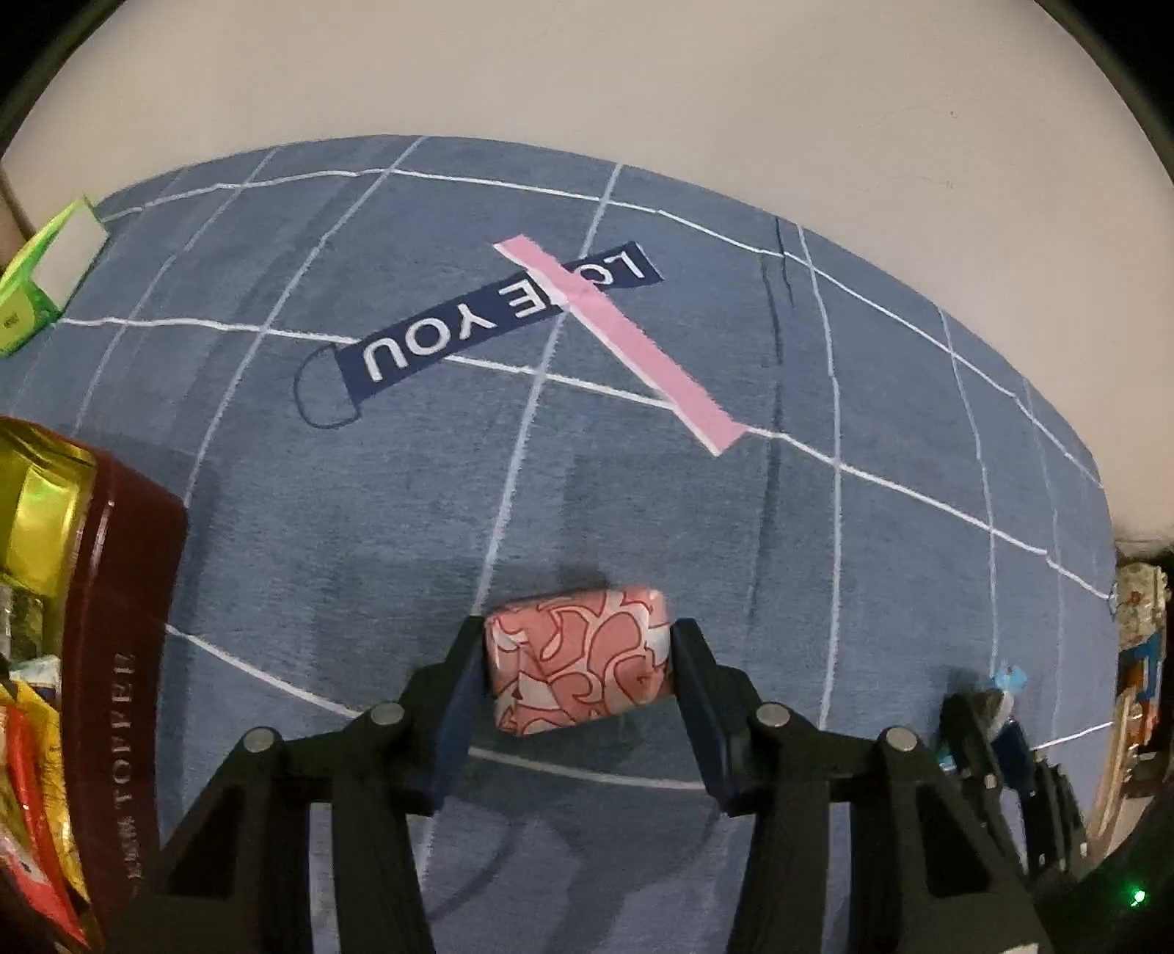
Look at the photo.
The small pink-and-white patterned wrapped block less wide than 0.9 inches?
1) No
2) Yes
-> 1
Which has the larger distance to the camera, the navy strap reading LOVE YOU or the small pink-and-white patterned wrapped block?
1) the navy strap reading LOVE YOU
2) the small pink-and-white patterned wrapped block
-> 1
